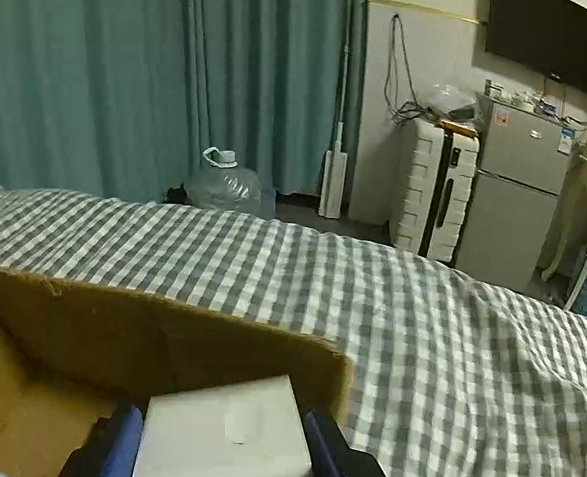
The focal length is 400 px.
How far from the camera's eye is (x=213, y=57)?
77.19 inches

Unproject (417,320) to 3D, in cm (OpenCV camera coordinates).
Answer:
(10.5, 6.4, 31.6)

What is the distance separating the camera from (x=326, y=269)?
0.353 meters

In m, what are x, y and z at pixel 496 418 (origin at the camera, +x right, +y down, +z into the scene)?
(0.161, 0.126, 0.253)

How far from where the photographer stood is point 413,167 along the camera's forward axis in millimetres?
1526

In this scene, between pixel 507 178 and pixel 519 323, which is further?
pixel 507 178

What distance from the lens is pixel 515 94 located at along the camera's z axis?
149.1cm

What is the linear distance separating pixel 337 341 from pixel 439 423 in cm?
9.8

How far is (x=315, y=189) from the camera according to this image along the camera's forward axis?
218.6 centimetres

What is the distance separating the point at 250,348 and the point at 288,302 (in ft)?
0.504

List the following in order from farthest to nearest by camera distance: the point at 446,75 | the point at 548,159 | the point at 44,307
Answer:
1. the point at 446,75
2. the point at 548,159
3. the point at 44,307

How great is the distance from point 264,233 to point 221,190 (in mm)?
1116

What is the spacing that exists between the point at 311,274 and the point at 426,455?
17.9 centimetres

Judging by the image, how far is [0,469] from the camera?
17.2 centimetres

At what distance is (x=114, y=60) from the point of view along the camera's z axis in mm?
1390

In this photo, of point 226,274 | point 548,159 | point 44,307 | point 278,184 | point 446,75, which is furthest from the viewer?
point 278,184

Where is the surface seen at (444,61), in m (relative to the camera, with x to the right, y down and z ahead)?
(0.737, -0.858, 1.673)

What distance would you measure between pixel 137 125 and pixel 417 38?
136.2 cm

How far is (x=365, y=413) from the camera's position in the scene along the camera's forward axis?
0.247m

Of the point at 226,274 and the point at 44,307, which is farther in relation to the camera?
the point at 226,274

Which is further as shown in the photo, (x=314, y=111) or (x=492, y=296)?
(x=314, y=111)

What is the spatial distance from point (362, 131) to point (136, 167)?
1.103 meters

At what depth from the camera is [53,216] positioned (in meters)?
0.420
